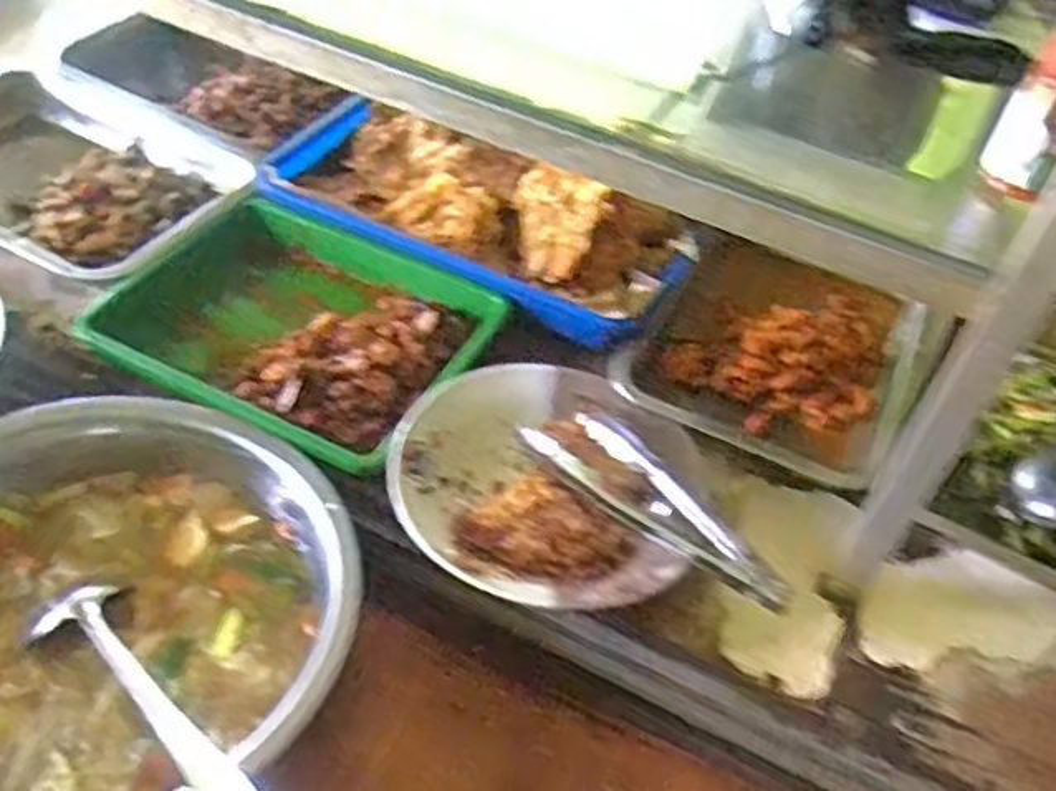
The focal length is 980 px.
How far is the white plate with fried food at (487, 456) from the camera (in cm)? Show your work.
Endpoints: (385, 486), (708, 486)
Physical size ≈ 21.5 cm
Size in pixels = 708 − 385 = 323 px
Distance from the camera = focal length × physical size / size in pixels = 980 × 21.5 / 323 = 65.2 cm
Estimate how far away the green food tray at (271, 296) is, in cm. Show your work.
Endpoints: (72, 331), (507, 304)
Physical size ≈ 33.5 cm
Size in pixels = √((507 − 72)² + (331 − 304)²) = 436 px
Distance from the camera = focal length × physical size / size in pixels = 980 × 33.5 / 436 = 75.3 cm
